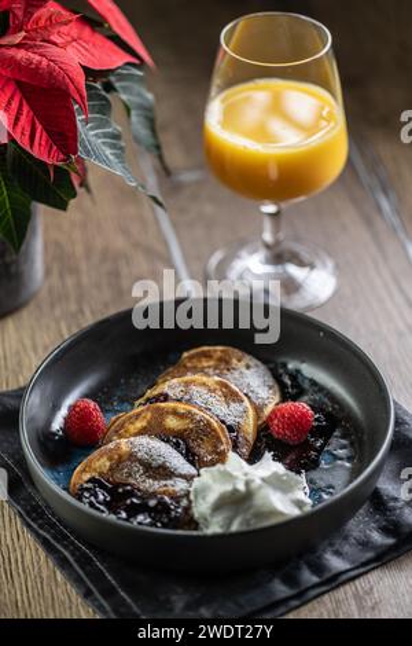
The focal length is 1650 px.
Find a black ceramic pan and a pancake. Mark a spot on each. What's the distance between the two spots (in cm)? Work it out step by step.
Black ceramic pan: at (136, 369), depth ≈ 102.3 cm
Pancake: at (176, 430), depth ≈ 90.9 cm
Gap in the image plane ≈ 4.1 cm
Depth gap = 102.3 - 90.9 = 11.4 cm
Total distance = √(gap in the image plane² + depth gap²) = √(4.1² + 11.4²) = 12.1 cm
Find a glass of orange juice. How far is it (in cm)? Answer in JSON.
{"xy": [276, 145], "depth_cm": 105.6}
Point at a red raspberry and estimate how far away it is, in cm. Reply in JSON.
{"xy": [84, 424], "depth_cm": 95.1}
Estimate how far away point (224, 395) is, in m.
0.94
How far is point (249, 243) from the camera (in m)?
1.16
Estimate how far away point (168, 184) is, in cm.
121.7
